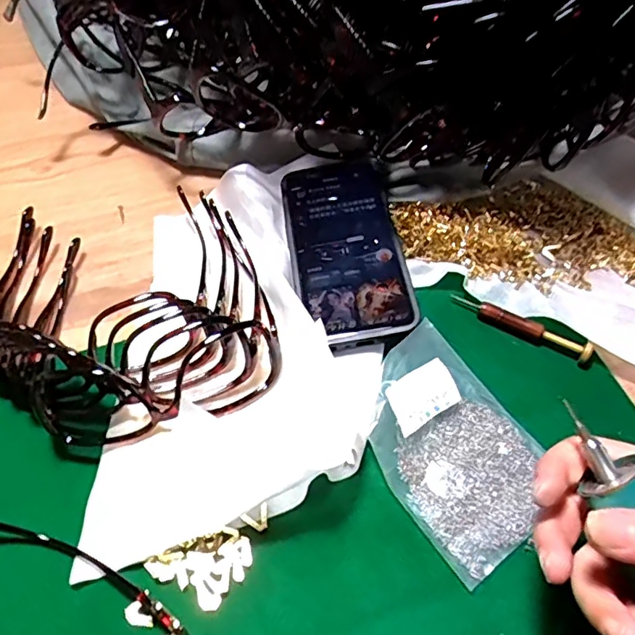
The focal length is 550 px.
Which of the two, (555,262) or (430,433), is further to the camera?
(555,262)

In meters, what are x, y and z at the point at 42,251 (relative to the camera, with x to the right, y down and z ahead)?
(-0.200, -0.048, 0.397)

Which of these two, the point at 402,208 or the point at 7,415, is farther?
the point at 402,208

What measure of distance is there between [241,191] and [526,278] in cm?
22.2

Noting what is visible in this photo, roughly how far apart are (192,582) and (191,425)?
0.081 metres

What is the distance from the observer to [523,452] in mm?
329

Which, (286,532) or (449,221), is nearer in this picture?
(286,532)

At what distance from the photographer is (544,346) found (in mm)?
374

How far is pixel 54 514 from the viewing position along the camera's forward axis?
11.72 inches

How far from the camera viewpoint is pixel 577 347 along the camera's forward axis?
1.198ft

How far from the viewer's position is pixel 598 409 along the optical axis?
1.163 feet

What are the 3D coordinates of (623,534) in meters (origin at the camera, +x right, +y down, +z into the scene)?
(0.112, 0.080, 0.200)

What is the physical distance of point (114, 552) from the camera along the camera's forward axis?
0.282m

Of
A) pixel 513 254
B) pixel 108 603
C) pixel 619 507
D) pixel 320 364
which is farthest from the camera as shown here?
pixel 513 254

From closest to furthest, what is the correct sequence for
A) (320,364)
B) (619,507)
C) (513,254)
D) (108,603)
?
(619,507) → (108,603) → (320,364) → (513,254)

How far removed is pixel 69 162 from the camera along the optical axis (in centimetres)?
47.4

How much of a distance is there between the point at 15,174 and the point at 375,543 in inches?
16.13

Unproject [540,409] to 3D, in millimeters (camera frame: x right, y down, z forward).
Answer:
(142, 58, 347)

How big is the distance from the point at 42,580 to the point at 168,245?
0.720 feet

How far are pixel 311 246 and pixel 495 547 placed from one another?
8.99 inches

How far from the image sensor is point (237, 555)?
28.6 cm

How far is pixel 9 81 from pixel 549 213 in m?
0.523

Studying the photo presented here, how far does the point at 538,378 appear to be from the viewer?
0.362m
